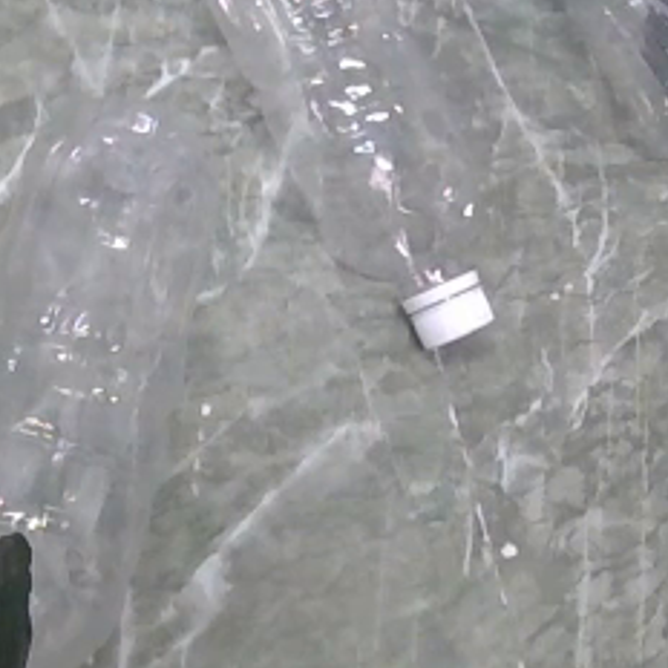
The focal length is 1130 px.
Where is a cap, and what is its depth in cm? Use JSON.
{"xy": [450, 309], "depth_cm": 42.7}
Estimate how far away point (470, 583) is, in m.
0.421
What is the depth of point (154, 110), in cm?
42.5
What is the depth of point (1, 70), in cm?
40.0
